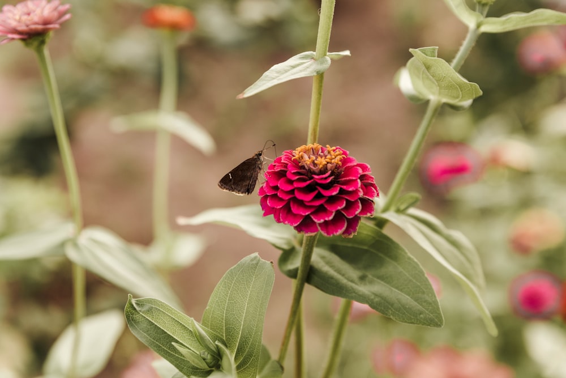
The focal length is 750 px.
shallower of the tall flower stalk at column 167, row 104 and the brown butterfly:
The brown butterfly
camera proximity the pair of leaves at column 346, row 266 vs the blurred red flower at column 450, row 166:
The pair of leaves
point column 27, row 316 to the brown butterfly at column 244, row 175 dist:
510 millimetres
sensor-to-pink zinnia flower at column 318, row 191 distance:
317 millimetres
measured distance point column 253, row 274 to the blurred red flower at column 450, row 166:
419 millimetres
